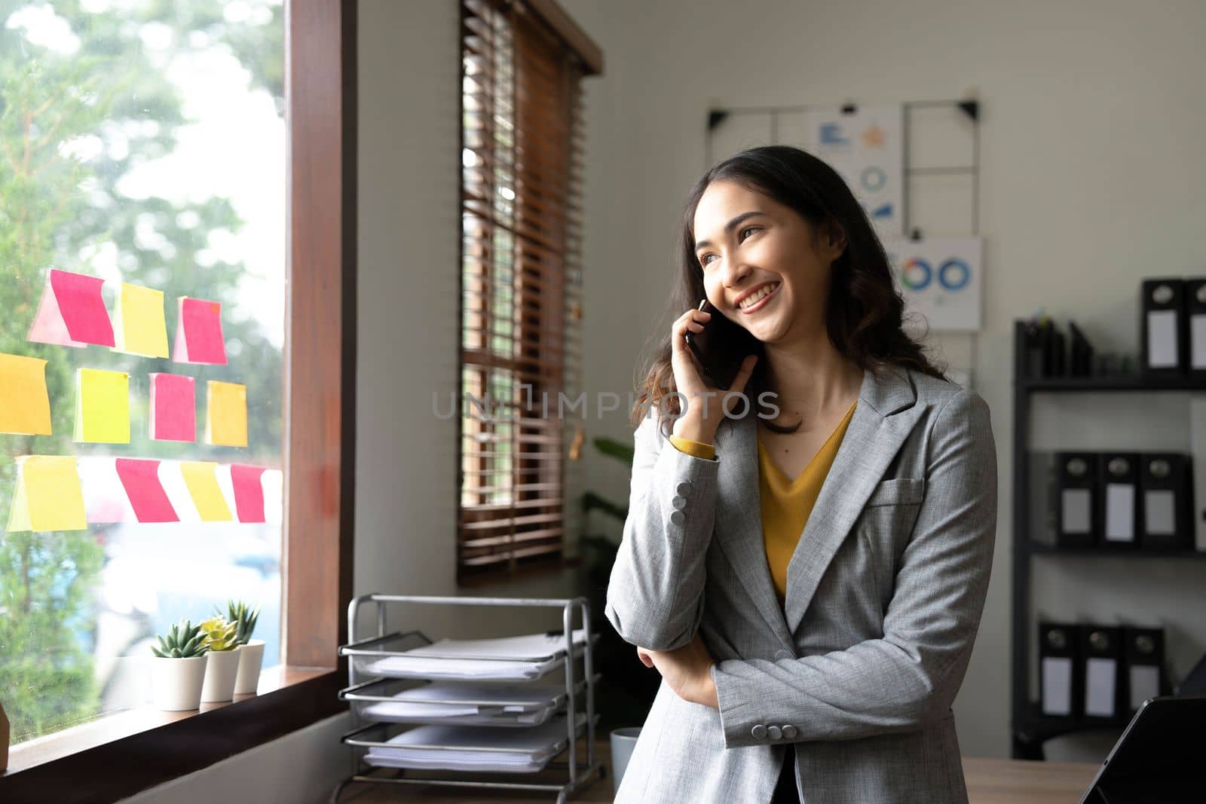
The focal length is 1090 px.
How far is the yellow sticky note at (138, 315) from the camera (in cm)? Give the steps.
Edges: (141, 285), (141, 356)
True span: about 10.0 cm
Apparent span = 356 - 285 = 71 px
Distance = focal length * true span / apparent span = 1090 * 10.0 / 71 = 153.5 cm
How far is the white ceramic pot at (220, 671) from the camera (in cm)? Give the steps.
Edges: (224, 650), (216, 703)
True span: about 7.8 cm
Apparent span = sqrt((224 - 216)^2 + (703 - 650)^2) = 54 px
Distance = focal length * true span / apparent span = 1090 * 7.8 / 54 = 157.4 cm
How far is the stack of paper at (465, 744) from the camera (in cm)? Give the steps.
Edges: (363, 758), (568, 743)
True span: about 31.8 cm
Apparent span = sqrt((568 - 363)^2 + (758 - 743)^2) = 206 px
Distance = focal length * true span / apparent span = 1090 * 31.8 / 206 = 168.3 cm
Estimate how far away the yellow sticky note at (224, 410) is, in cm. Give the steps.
Edges: (226, 382), (226, 446)
True span: about 10.3 cm
Apparent span = 446 - 382 = 64 px
Distance = focal length * true span / apparent span = 1090 * 10.3 / 64 = 175.4 cm
